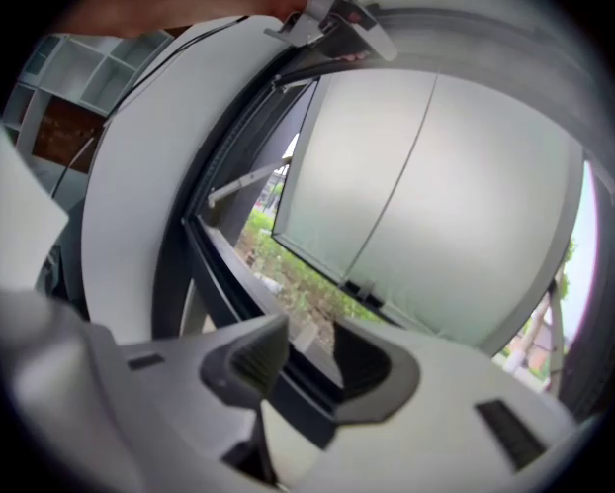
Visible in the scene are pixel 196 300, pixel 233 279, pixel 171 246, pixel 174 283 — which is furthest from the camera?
pixel 196 300

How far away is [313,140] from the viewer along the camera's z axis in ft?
1.479

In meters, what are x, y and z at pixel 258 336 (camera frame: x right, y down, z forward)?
(-0.028, 0.051, 0.076)

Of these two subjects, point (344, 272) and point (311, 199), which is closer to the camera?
point (344, 272)

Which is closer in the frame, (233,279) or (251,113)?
(233,279)

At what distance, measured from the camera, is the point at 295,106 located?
0.395 metres

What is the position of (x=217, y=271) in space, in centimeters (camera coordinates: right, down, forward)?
(-14.6, 4.1, 21.8)

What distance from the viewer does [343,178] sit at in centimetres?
41.2

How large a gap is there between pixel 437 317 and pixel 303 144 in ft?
2.162

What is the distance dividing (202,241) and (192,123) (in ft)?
1.046

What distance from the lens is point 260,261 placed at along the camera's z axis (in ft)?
6.862

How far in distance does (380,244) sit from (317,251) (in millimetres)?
205

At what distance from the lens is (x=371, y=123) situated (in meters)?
0.329

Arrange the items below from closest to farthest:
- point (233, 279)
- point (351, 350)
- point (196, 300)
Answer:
point (351, 350)
point (233, 279)
point (196, 300)

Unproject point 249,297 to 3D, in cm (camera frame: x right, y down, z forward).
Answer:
(-7.5, 6.7, 18.2)

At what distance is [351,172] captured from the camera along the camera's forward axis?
39.3 centimetres

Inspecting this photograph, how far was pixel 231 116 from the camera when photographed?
0.294 m

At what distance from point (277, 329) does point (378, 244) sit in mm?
354

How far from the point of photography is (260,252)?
208.4 cm

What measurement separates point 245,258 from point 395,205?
7.413 ft

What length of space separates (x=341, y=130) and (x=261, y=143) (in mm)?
253

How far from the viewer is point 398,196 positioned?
32.6 cm

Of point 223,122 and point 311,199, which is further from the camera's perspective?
point 311,199
